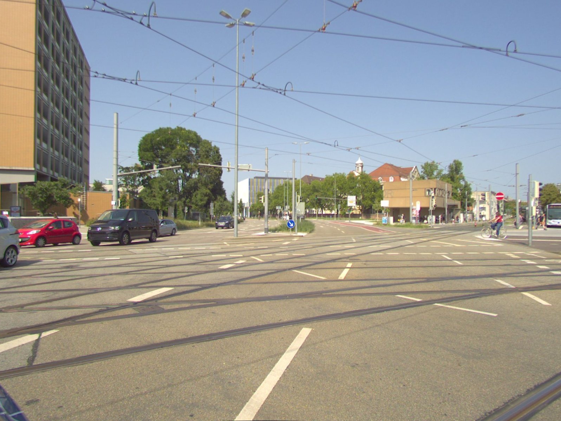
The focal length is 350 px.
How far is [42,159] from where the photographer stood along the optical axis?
167 feet

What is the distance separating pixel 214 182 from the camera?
6956cm

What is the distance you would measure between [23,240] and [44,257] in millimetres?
1712

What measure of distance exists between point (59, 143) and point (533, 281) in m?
69.4

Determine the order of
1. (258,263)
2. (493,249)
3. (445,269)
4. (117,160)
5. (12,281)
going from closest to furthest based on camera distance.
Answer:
(12,281) < (445,269) < (258,263) < (493,249) < (117,160)

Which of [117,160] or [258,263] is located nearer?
[258,263]

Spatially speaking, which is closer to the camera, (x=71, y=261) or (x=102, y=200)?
(x=71, y=261)

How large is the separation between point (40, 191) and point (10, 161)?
5.73 meters

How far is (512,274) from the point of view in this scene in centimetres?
904

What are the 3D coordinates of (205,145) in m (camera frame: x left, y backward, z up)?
(15.46, -71.36, 13.10)

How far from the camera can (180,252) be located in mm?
13824

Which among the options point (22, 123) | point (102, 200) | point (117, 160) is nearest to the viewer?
point (117, 160)

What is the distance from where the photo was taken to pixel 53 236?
18.0m

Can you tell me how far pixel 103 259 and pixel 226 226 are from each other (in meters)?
33.0

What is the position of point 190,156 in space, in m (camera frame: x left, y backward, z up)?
(19.47, -74.62, 11.29)

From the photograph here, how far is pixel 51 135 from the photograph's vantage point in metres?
55.3

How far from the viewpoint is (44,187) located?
1788 inches

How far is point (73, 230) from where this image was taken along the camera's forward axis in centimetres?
1908

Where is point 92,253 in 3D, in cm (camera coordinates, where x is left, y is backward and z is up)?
(735, -1336, -165)

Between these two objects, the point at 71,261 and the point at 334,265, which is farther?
the point at 71,261

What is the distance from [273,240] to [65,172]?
61.2 meters

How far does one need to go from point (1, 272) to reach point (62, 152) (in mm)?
64246

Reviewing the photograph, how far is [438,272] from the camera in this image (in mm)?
9185
